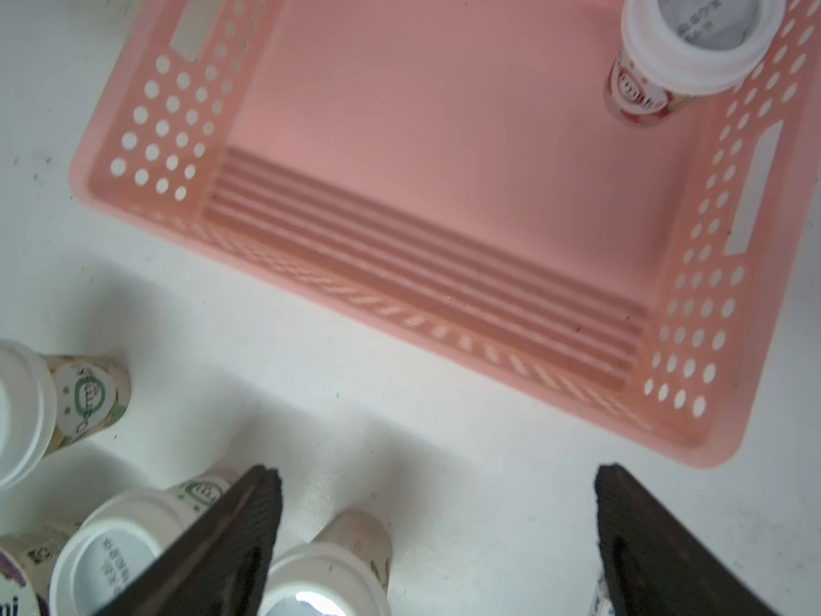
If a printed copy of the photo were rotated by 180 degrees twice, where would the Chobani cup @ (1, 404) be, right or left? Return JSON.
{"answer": "left"}
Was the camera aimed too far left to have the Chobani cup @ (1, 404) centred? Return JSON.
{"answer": "no"}
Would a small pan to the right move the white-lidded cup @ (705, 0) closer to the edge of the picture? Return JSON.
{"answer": "no"}
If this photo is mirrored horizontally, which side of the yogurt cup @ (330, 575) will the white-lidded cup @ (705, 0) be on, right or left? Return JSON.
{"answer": "left"}
